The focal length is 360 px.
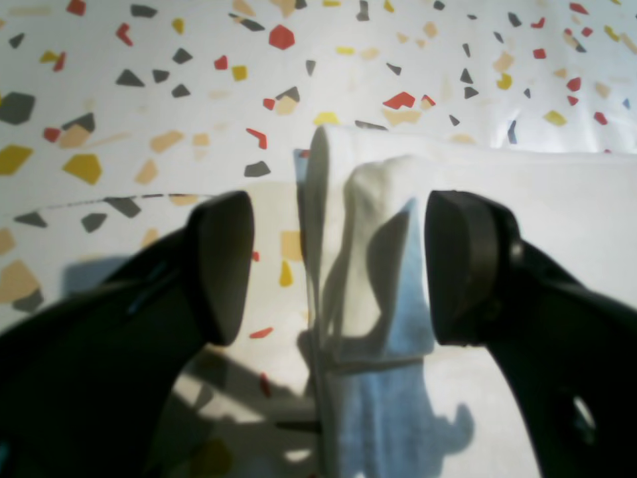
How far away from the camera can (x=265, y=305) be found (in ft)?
0.451

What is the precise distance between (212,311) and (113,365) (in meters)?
0.023

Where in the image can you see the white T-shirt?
[375, 253]

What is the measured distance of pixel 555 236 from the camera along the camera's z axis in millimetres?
157

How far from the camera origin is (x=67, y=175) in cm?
14.2

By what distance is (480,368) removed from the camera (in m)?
0.139

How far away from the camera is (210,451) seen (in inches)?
4.74

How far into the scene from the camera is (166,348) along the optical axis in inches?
3.01

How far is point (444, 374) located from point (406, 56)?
15.3 cm

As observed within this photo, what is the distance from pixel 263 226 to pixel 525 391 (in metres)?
0.106

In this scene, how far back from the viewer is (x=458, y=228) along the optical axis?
78 millimetres

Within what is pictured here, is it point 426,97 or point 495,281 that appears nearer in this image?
point 495,281

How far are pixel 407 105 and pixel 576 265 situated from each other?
0.356 ft

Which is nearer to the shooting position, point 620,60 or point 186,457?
point 186,457

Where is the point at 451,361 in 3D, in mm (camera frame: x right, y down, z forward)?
(53, 48, 137)

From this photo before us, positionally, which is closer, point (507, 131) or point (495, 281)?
point (495, 281)

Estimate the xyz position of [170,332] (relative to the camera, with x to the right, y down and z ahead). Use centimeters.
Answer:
(-3.0, 1.9, 7.7)

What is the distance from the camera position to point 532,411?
69 millimetres
